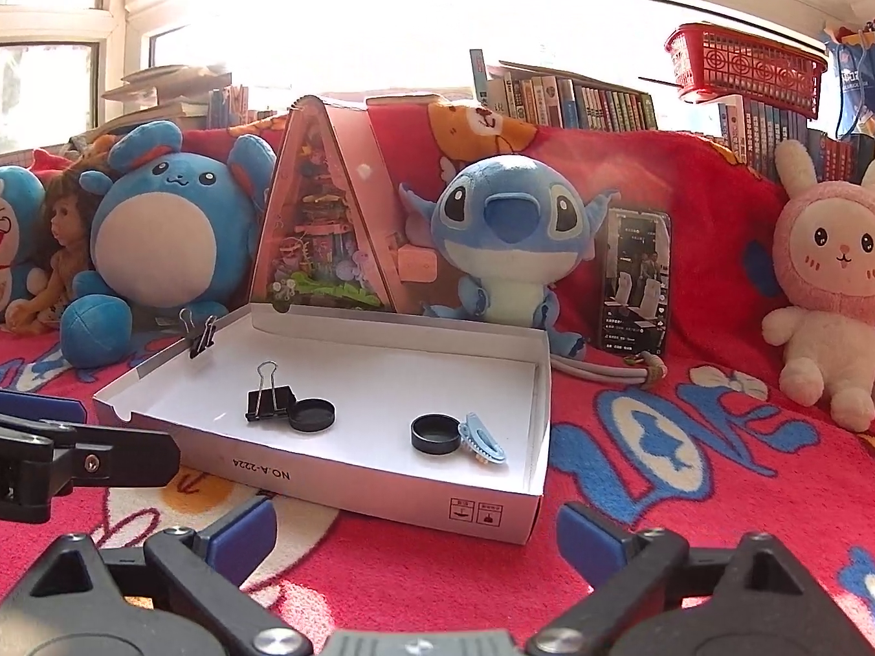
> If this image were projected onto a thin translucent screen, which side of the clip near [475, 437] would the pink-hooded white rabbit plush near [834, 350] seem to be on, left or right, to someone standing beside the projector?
Right
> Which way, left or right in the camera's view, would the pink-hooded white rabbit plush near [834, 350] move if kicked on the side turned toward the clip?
Right
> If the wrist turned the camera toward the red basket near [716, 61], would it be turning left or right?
Right
